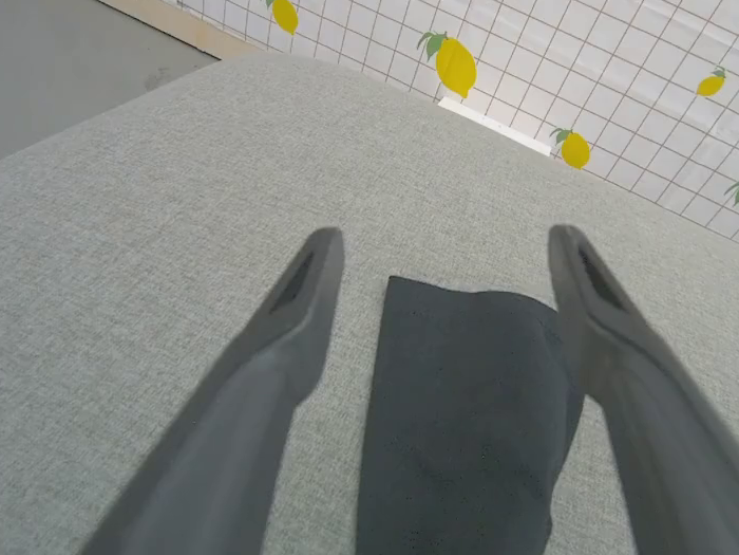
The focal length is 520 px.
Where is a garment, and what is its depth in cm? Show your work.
Position in the image: (475, 395)
Edges: (364, 439), (561, 467)
Apparent span = √((561 - 364)² + (467 - 439)²) = 199 px
Physical span ≈ 7.7 cm
Distance = focal length · physical span / apparent span = 520 · 7.7 / 199 = 20.1 cm
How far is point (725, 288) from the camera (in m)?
0.346
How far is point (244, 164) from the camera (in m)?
0.303
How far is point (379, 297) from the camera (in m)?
0.249
